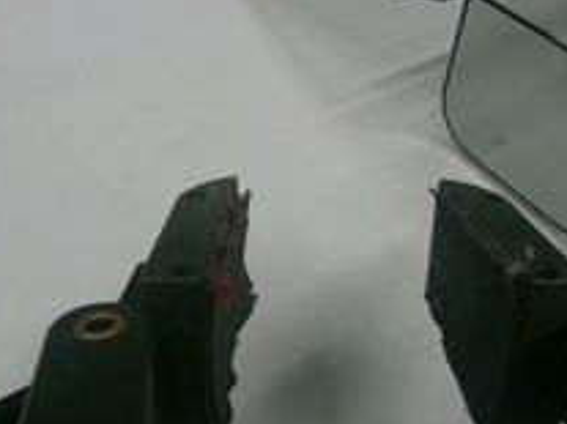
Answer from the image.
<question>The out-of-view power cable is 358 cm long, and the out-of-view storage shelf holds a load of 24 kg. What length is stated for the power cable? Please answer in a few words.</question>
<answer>358 cm</answer>
<question>Please estimate how far the spot at pixel 349,228 lies from the spot at pixel 519,91. [mm]</question>
<answer>53</answer>
<question>Distance between the spot at pixel 554,406 and the point at 551,116 please
[mm]</question>
<answer>83</answer>
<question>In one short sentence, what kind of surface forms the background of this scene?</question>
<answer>The background is a plain, whitish surface with soft shadows.</answer>
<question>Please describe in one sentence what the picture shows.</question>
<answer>Two dark gripper fingers with worn, ragged inner edges are held apart above a pale surface, with a dark-edged, greyish, translucent-looking object partly visible at the upper right.</answer>
<question>what's the real distance the spot at pixel 204,143 to the spot at pixel 28,362
[mm]</question>
<answer>75</answer>
<question>Check whether the distance from the camera to the point at 551,116 exceeds 300 mm. True or false?</question>
<answer>false</answer>
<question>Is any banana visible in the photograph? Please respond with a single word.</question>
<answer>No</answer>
